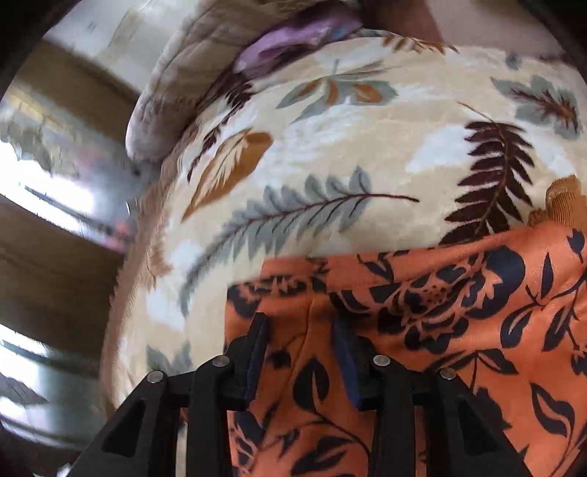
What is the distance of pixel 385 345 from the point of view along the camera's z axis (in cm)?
10.3

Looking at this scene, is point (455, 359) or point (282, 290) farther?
point (282, 290)

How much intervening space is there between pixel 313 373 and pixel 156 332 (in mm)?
232

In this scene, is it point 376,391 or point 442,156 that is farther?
point 442,156

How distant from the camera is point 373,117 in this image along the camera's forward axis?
17.3cm

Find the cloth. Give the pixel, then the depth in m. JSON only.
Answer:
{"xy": [421, 330], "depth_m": 0.100}

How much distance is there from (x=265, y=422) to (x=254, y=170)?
226mm

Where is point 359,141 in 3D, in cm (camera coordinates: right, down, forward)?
(5.4, -10.2, 17.2)

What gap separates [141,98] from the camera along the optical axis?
10.28 inches

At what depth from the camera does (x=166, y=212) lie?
34.0 centimetres

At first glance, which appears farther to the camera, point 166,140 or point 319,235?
point 166,140

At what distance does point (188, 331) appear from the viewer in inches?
7.93

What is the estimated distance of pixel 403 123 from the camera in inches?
6.11

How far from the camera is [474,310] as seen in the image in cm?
9.1

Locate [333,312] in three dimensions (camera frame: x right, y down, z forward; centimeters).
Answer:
(1.9, 2.8, 11.6)

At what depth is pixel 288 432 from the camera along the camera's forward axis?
8.9 cm

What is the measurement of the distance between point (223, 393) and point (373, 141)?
0.650 ft

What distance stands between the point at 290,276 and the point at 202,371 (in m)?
0.080
